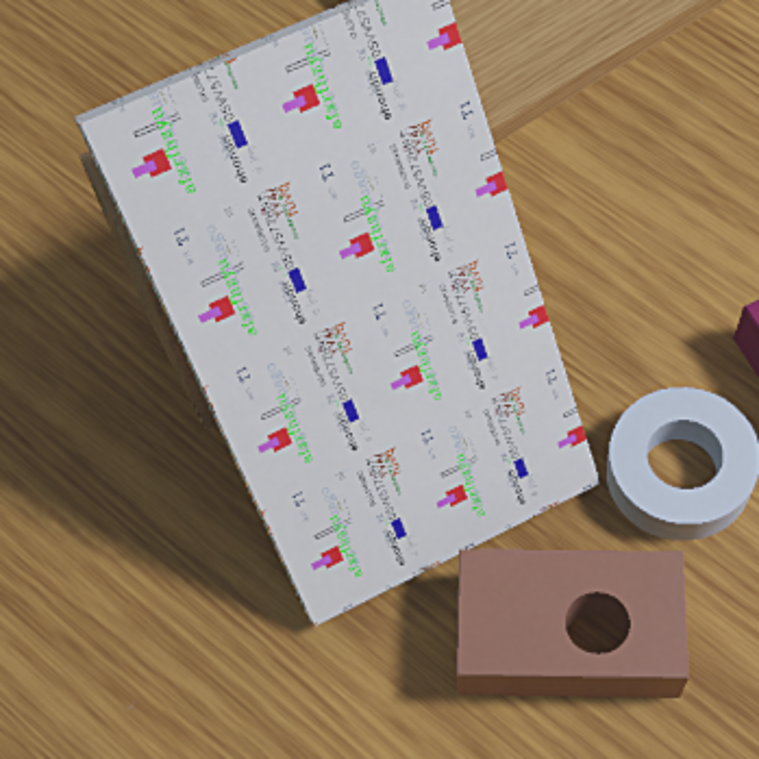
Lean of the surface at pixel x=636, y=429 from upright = 89 degrees
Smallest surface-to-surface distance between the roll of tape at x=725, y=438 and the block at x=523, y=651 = 0.6 inches
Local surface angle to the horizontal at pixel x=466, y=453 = 51 degrees
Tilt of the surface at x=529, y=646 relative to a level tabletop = 0 degrees
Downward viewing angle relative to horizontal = 62 degrees
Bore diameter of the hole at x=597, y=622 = 1.0 inches
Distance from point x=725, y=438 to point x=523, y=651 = 5.1 inches
